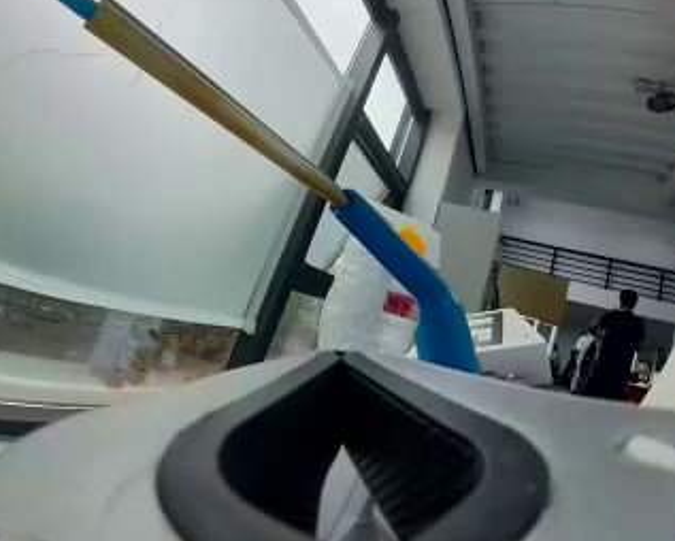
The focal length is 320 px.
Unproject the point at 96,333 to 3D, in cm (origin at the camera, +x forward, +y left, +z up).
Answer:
(101.4, 85.1, -26.3)

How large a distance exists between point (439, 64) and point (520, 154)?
159.0 cm

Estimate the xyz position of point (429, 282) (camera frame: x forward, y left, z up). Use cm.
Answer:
(16.0, -4.6, -0.7)

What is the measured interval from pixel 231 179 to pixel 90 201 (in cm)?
47.4

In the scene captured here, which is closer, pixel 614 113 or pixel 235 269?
pixel 235 269

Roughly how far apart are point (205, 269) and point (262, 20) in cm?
91.8

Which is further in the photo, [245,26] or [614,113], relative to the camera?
[614,113]

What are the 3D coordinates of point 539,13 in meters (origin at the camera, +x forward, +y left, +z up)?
(1.246, -1.180, 1.384)

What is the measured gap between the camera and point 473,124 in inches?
90.73

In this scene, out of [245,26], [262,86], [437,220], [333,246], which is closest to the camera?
[245,26]

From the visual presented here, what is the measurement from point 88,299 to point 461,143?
2409mm

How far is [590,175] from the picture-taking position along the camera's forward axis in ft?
8.229

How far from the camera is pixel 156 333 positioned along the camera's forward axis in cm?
124.6

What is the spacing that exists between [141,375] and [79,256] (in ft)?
2.330

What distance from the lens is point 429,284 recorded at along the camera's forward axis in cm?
16.0

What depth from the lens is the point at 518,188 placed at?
2.899 m

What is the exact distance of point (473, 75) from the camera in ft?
5.810

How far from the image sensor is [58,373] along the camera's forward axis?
3.002 ft

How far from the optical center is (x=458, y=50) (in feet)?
5.227

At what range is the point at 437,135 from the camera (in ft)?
7.000

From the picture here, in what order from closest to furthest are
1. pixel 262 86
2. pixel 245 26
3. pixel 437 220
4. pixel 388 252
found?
pixel 388 252
pixel 245 26
pixel 262 86
pixel 437 220

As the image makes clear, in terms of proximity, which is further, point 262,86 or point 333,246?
point 333,246

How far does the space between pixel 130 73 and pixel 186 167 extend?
32.1 centimetres
